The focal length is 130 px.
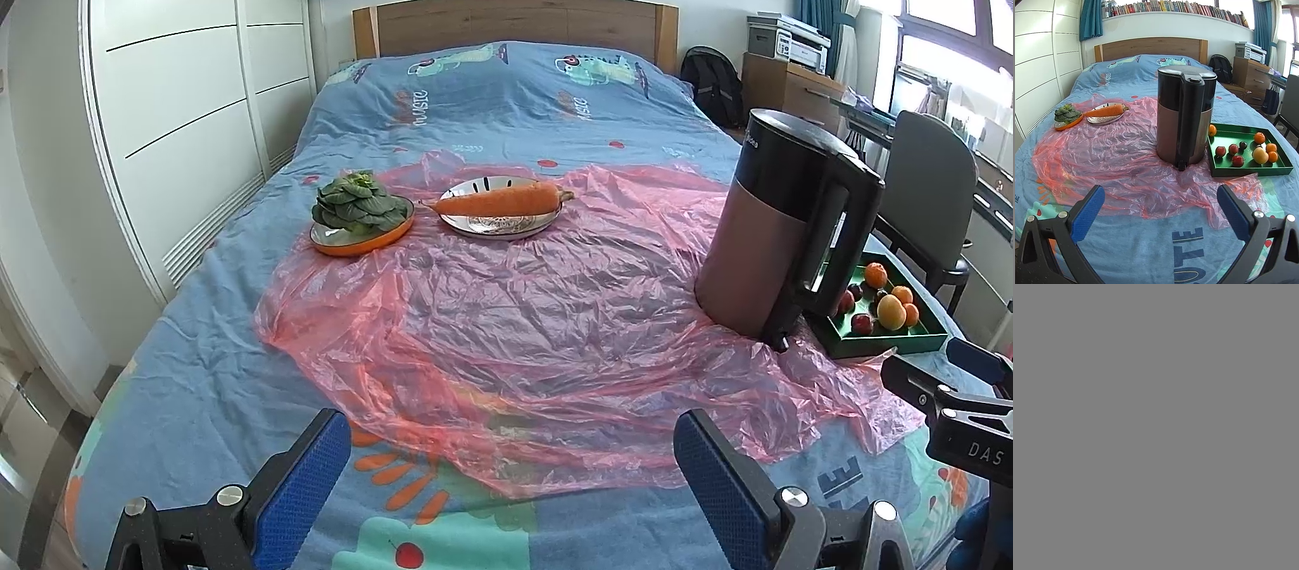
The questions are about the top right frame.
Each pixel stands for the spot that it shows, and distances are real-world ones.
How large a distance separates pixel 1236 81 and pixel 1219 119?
1573 millimetres

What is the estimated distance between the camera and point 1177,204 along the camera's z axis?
0.251 metres

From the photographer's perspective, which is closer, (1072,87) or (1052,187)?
(1052,187)

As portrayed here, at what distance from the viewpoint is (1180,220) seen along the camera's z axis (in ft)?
0.751

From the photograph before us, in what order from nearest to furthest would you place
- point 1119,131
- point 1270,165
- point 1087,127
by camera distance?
1. point 1270,165
2. point 1119,131
3. point 1087,127

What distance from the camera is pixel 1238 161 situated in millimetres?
307

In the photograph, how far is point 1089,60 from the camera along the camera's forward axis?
5.171 feet

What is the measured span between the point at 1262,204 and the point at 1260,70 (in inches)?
73.13

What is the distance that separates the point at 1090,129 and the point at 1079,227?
0.507 m

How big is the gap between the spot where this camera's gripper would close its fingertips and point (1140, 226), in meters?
0.159

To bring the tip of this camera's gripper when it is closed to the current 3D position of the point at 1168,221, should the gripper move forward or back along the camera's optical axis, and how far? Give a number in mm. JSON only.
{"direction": "forward", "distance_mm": 101}

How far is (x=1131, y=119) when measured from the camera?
530 mm

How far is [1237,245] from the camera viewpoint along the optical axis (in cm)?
16.5

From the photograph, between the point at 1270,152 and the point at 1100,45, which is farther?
the point at 1100,45

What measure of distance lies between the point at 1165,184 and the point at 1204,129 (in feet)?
0.514

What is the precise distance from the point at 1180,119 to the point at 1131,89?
769mm

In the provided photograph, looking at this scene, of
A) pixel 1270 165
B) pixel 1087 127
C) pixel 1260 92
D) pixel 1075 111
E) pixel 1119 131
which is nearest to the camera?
pixel 1270 165

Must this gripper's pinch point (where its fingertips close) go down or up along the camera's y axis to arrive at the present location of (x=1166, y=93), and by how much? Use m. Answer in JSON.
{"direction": "up", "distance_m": 0.138}

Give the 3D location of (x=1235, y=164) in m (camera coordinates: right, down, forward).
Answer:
(0.209, 0.058, 0.314)

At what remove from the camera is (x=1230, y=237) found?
18.2 centimetres

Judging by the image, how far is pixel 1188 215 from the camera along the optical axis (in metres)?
0.234

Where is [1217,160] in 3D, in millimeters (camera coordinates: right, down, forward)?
(171, 51, 353)

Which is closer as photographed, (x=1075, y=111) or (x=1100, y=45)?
(x=1075, y=111)

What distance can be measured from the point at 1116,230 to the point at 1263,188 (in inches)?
14.14

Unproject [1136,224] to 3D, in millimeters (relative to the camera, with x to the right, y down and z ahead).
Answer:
(-42, 160, 225)

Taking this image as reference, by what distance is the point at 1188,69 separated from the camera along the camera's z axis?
25.1 centimetres

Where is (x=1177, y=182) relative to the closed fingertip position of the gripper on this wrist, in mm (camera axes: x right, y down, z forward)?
(42, 54, 171)
